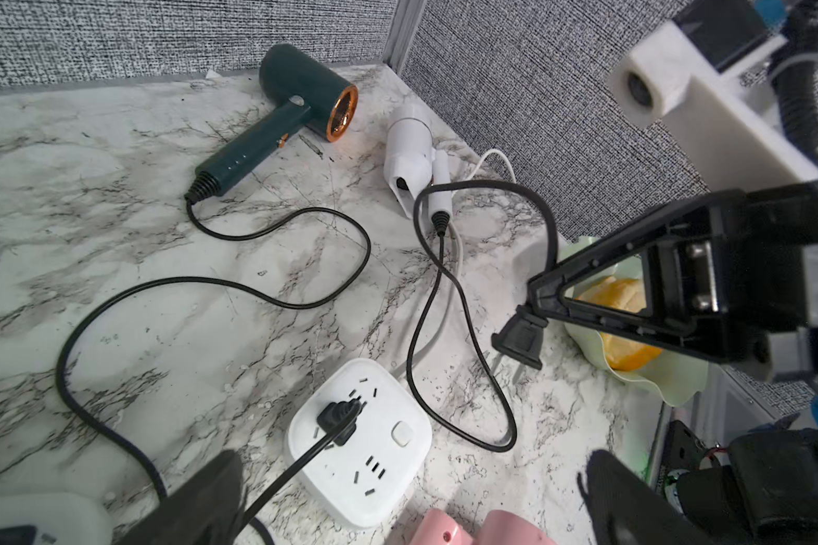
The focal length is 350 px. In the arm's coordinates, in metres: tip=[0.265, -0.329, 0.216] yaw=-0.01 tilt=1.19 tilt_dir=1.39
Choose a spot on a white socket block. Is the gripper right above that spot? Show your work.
White socket block: pixel (330, 483)
Spot straight below the gripper: (290, 531)
Offset right in the picture: about 0.017 m
Offset up in the picture: about 0.024 m
Picture right, in the arm's axes = (cos(yaw), sin(yaw)) = (cos(-0.01), sin(-0.01)) = (1.000, -0.010)
Picture up, in the arm's axes = (-sin(yaw), cos(yaw)) = (0.010, 1.000)
Move = offset right * picture right + offset up * picture up = 0.017 * (1.000, -0.010) + 0.024 * (0.010, 1.000) = (0.017, 0.024) m
Goal = tip + move = (0.265, -0.329) + (0.017, 0.024) = (0.282, -0.305) m
Distance to move = sqrt(0.017^2 + 0.024^2) = 0.029 m
Lined up (within 0.02 m)? 0.029 >= 0.02, so no
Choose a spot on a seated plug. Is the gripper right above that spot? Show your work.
Seated plug: pixel (337, 415)
Spot straight below the gripper: (290, 531)
Offset right in the picture: about 0.011 m
Offset up in the picture: about 0.058 m
Picture right, in the arm's axes = (cos(yaw), sin(yaw)) = (cos(-0.01), sin(-0.01)) = (1.000, -0.010)
Picture up, in the arm's axes = (-sin(yaw), cos(yaw)) = (0.010, 1.000)
Move = offset right * picture right + offset up * picture up = 0.011 * (1.000, -0.010) + 0.058 * (0.010, 1.000) = (0.012, 0.058) m
Goal = tip + move = (0.265, -0.329) + (0.012, 0.058) = (0.277, -0.271) m
Distance to move = sqrt(0.012^2 + 0.058^2) = 0.059 m
Lined up (within 0.02 m)? 0.059 >= 0.02, so no
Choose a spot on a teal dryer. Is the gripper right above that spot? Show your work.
Teal dryer: pixel (297, 91)
Spot straight below the gripper: (290, 531)
Offset right in the picture: about -0.086 m, after correcting for the viewing angle (in raw pixels, the point is right of the landing spot)
Offset up in the picture: about 0.405 m
Picture right, in the arm's axes = (cos(yaw), sin(yaw)) = (cos(-0.01), sin(-0.01)) = (1.000, -0.010)
Picture up, in the arm's axes = (-sin(yaw), cos(yaw)) = (0.010, 1.000)
Move = offset right * picture right + offset up * picture up = -0.086 * (1.000, -0.010) + 0.405 * (0.010, 1.000) = (-0.082, 0.406) m
Goal = tip + move = (0.265, -0.329) + (-0.082, 0.406) = (0.183, 0.077) m
Distance to move = sqrt((-0.082)^2 + 0.406^2) = 0.414 m
Lined up (within 0.02 m)? 0.414 >= 0.02, so no
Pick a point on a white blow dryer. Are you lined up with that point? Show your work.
White blow dryer: pixel (410, 167)
Spot straight below the gripper: (290, 531)
Offset right in the picture: about 0.061 m
Offset up in the picture: about 0.333 m
Picture right, in the arm's axes = (cos(yaw), sin(yaw)) = (cos(-0.01), sin(-0.01)) = (1.000, -0.010)
Picture up, in the arm's axes = (-sin(yaw), cos(yaw)) = (0.010, 1.000)
Move = offset right * picture right + offset up * picture up = 0.061 * (1.000, -0.010) + 0.333 * (0.010, 1.000) = (0.064, 0.332) m
Goal = tip + move = (0.265, -0.329) + (0.064, 0.332) = (0.329, 0.003) m
Distance to move = sqrt(0.064^2 + 0.332^2) = 0.338 m
Lined up (within 0.02 m)? 0.338 >= 0.02, so no
